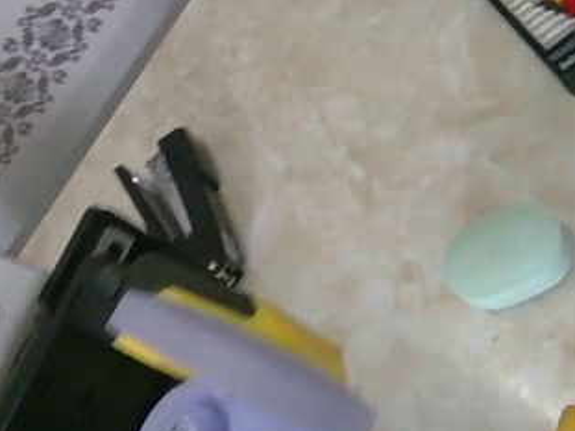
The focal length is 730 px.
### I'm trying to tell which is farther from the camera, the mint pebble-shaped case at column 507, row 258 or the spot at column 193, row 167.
The spot at column 193, row 167.

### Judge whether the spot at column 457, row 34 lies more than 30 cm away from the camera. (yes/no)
Yes.

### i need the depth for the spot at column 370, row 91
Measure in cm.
Roughly 47.8 cm.

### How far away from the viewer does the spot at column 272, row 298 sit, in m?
Roughly 0.460 m.

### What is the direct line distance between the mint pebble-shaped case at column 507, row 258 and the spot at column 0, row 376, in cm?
Roughly 23.5 cm.

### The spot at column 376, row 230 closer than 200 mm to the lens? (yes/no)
No.

